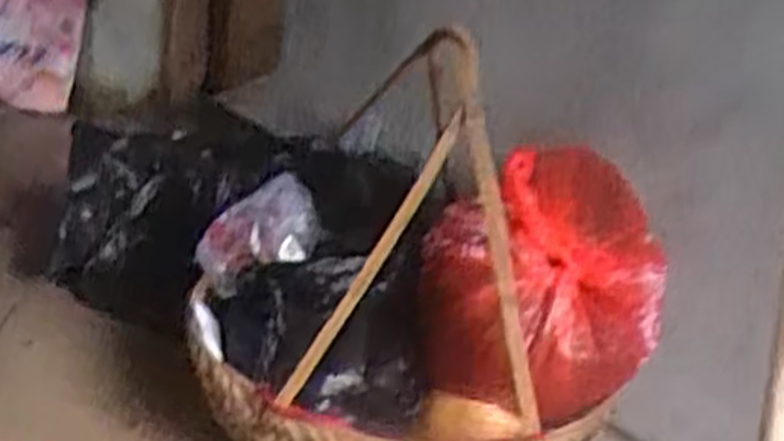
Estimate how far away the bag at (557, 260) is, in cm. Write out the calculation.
Edge pixels: (545, 148), (545, 427)
Real size ≈ 26.6 cm
Apparent size = 427 - 148 = 279 px
Focal length ≈ 1050 px
Distance from the camera = focal length * real size / apparent size = 1050 * 26.6 / 279 = 100.1 cm
